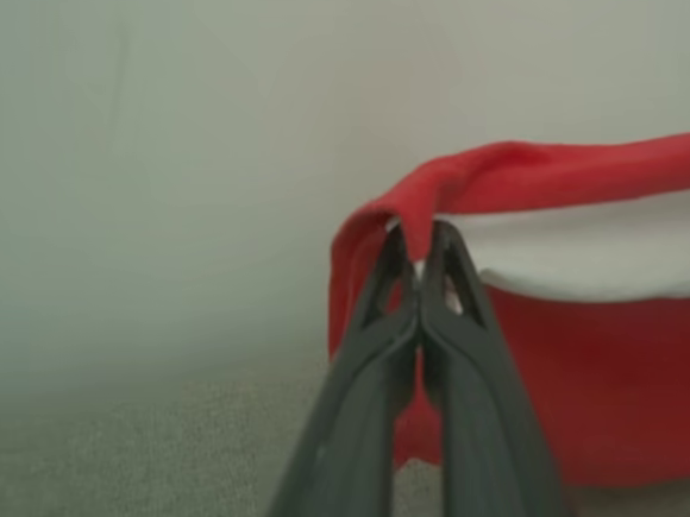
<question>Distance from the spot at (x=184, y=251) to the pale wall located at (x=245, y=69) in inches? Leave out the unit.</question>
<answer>4.6</answer>
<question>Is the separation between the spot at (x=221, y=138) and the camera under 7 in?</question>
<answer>No.</answer>
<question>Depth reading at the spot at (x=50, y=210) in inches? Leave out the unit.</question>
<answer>12.7</answer>
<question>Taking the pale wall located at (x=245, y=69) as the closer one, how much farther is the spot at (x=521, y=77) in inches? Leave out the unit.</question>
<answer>2.7</answer>
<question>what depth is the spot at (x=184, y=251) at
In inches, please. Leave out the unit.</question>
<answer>14.3</answer>
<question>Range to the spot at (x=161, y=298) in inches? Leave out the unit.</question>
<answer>14.7</answer>
